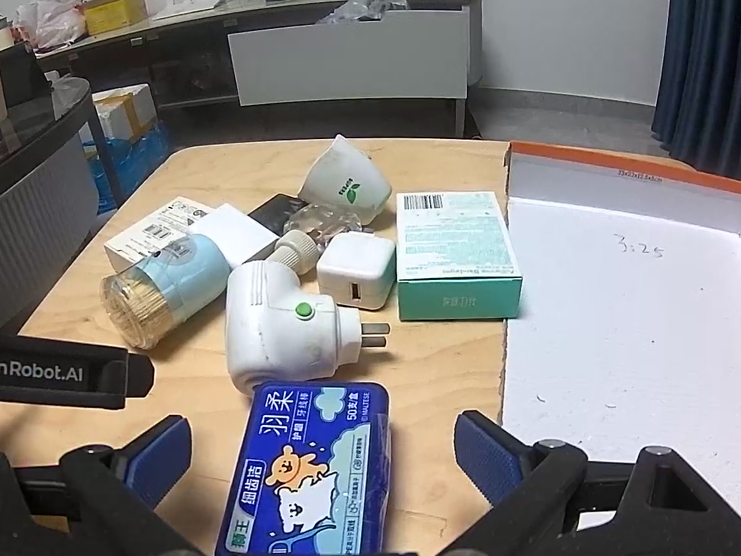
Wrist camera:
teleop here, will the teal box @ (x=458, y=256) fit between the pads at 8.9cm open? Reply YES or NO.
YES
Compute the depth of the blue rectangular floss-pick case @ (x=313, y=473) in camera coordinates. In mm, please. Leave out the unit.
173
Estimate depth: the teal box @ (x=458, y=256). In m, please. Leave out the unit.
0.265
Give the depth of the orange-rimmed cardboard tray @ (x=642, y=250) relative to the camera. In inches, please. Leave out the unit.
11.7
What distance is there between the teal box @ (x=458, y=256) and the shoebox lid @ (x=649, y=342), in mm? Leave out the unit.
126
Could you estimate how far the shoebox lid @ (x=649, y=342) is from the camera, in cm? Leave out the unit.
23.7
